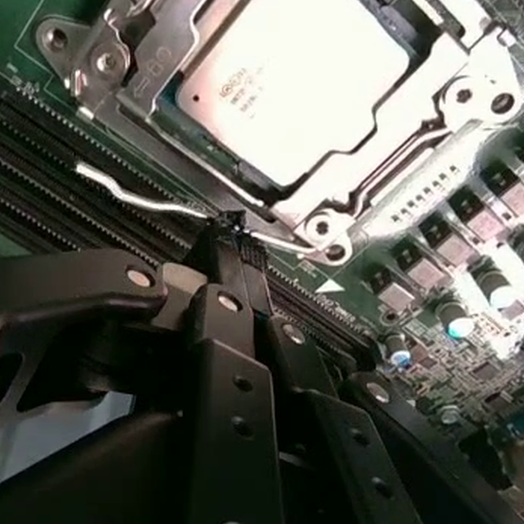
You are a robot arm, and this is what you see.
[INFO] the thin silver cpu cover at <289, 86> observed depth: 5in
